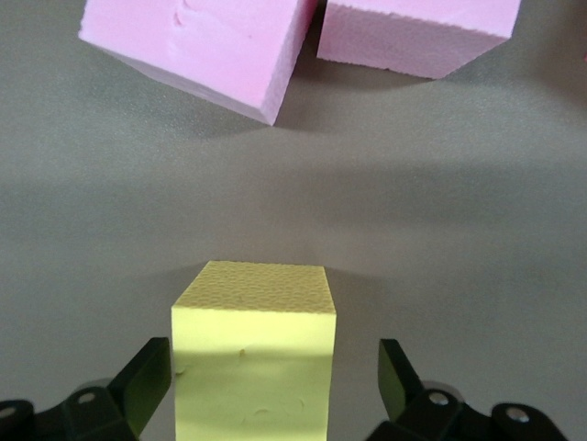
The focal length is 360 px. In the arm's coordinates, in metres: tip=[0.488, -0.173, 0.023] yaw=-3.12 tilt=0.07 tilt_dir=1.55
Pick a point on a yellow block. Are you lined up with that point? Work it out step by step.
Yellow block: pixel (252, 353)
Spot straight below the gripper: (274, 359)
Gap right in the picture ≈ -0.006 m
Gap up in the picture ≈ 0.019 m
Picture right, in the arm's axes = (cos(yaw), sin(yaw)) = (cos(-3.12), sin(-3.12)) = (-1.000, -0.022)
Picture up, in the arm's axes = (-sin(yaw), cos(yaw)) = (0.022, -1.000)
Move = gap right × picture right + gap up × picture up = -0.006 × (-1.000, -0.022) + 0.019 × (0.022, -1.000) = (0.006, -0.019) m
Goal = tip + move = (0.488, -0.173) + (0.006, -0.019) = (0.494, -0.192) m
Distance to move = √(0.006² + (-0.019)²) = 0.01992 m
Lined up (within 0.02 m)? 0.01992 < 0.02, so yes
